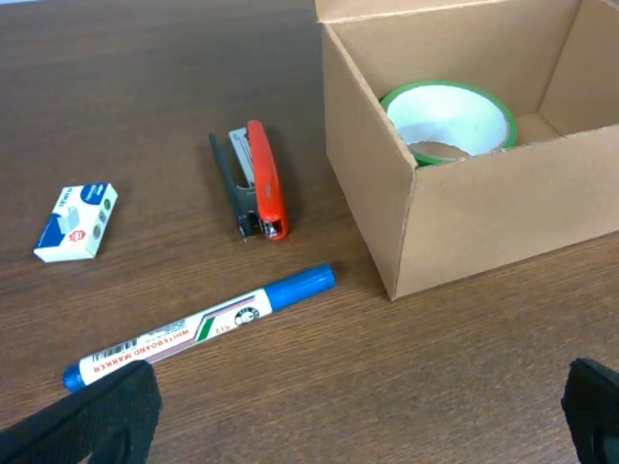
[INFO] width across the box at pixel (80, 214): 3.5 cm
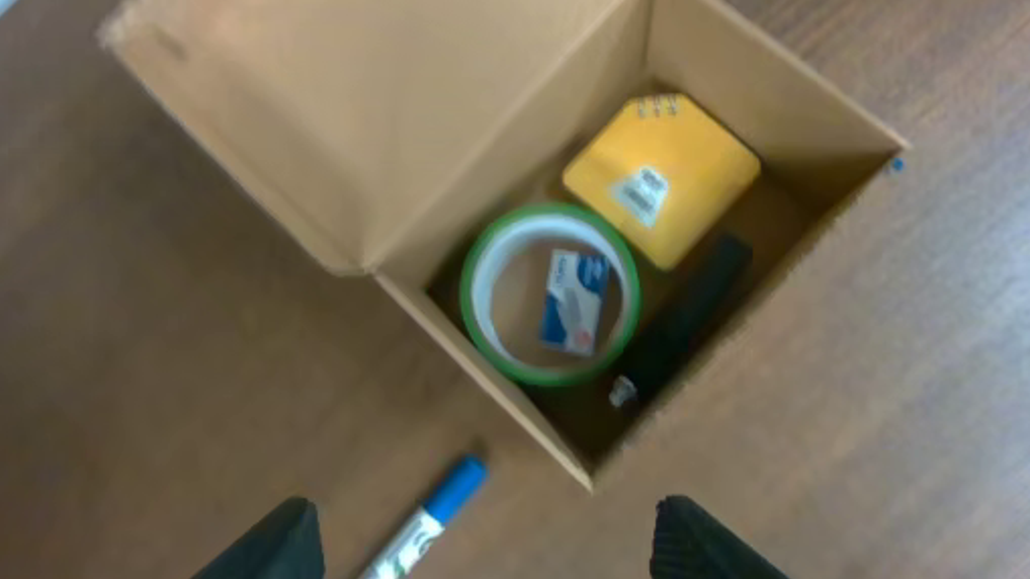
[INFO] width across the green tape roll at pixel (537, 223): 8.8 cm
